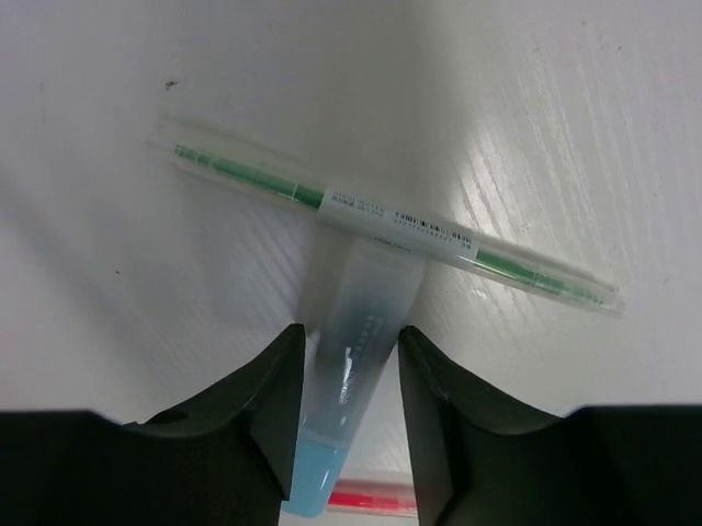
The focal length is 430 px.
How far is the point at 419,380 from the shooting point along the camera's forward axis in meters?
0.099

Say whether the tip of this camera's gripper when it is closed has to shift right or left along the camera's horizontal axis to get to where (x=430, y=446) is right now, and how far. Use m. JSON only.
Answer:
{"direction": "right", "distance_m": 0.017}

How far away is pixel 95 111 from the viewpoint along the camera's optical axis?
122mm

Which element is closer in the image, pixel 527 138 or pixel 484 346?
pixel 527 138

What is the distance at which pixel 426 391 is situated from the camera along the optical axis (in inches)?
3.56

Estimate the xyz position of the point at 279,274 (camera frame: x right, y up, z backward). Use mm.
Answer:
(-26, -2, -142)

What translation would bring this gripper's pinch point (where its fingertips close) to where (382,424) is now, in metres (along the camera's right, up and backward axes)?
(0.012, -0.039, -0.019)

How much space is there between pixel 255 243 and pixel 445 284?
0.063 metres

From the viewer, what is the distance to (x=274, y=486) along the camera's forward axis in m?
0.090

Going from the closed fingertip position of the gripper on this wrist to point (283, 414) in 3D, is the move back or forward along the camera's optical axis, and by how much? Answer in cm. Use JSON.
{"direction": "back", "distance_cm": 4.9}

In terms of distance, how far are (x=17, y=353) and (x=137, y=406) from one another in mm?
49

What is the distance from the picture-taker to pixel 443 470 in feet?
0.242

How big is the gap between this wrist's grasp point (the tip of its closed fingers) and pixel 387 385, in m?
0.027

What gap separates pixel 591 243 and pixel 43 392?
0.210 meters

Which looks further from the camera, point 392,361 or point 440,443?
point 392,361

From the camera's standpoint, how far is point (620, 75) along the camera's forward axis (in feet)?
0.364

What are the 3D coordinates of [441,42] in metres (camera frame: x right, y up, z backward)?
(0.021, 0.058, -0.110)

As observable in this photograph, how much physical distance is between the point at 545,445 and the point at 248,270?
0.377ft

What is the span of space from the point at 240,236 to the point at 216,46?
54mm

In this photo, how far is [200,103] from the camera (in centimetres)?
12.0

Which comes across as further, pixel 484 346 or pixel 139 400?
pixel 139 400

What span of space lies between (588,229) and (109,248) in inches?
5.99

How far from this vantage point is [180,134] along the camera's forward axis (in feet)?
0.406

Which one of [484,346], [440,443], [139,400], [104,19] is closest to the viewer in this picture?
[440,443]

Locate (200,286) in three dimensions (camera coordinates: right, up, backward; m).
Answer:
(-0.054, -0.006, -0.146)

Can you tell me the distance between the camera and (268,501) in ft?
0.275

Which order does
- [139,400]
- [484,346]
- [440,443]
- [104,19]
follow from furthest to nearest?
[139,400] > [484,346] > [104,19] > [440,443]
